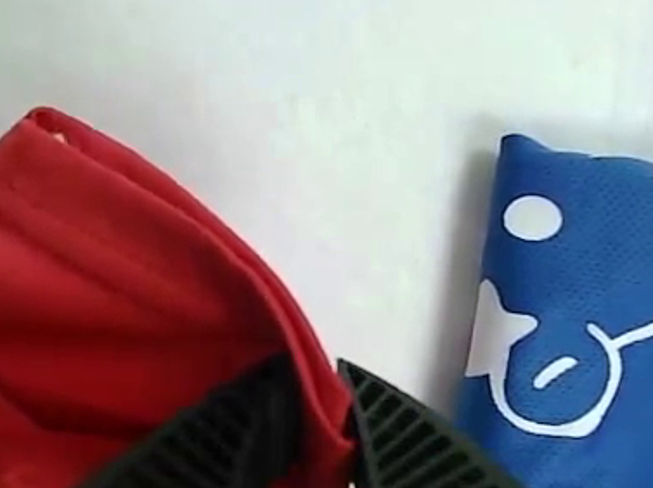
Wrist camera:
Pick the farther one: pixel (624, 122) or pixel (2, 168).
Pixel (624, 122)
Less than 3.1 in from the camera: is that where pixel (570, 473) is?
No
Camera-to-pixel (600, 158) range?
~6.4 in
